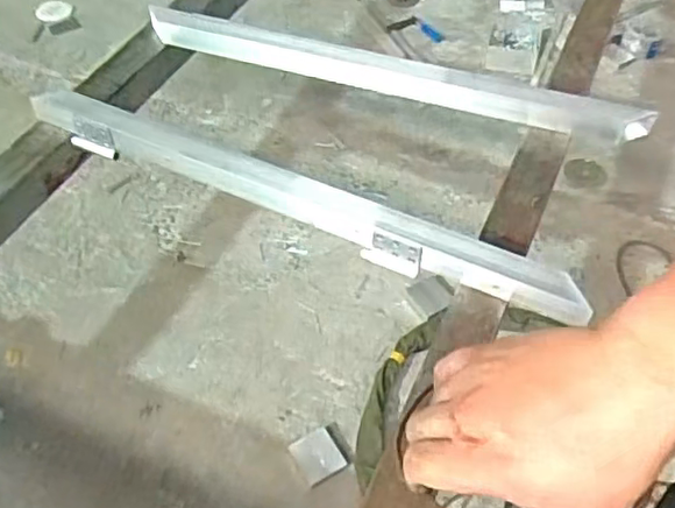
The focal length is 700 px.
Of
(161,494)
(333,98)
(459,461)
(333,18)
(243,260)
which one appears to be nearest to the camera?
(459,461)

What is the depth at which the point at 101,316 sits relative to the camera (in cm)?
158.9

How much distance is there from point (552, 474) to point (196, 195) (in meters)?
1.598

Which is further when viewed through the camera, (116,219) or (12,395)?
(116,219)

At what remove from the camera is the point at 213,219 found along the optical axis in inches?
71.04

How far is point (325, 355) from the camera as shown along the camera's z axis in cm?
151.9

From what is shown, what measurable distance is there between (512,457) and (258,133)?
5.978 feet

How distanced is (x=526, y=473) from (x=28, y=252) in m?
1.643

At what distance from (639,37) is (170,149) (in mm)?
1884

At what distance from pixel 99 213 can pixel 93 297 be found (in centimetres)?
25.8

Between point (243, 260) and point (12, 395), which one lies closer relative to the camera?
point (12, 395)

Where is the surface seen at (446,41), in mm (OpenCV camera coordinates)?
(376, -733, 2422)

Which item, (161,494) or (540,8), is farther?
(540,8)

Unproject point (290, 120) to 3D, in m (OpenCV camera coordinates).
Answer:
(-0.138, -0.389, 2.048)

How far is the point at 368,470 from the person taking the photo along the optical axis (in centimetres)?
130.7

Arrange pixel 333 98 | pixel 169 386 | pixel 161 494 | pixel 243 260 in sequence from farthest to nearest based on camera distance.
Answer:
pixel 333 98 → pixel 243 260 → pixel 169 386 → pixel 161 494

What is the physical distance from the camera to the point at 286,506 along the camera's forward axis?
1.305m

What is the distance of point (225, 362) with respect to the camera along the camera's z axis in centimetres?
150.2

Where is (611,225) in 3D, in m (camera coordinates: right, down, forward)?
(0.714, -0.074, 1.827)

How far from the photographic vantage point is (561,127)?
133.3 centimetres

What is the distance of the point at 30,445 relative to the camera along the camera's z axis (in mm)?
1376

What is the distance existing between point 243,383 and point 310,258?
0.354m

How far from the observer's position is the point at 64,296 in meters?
1.624
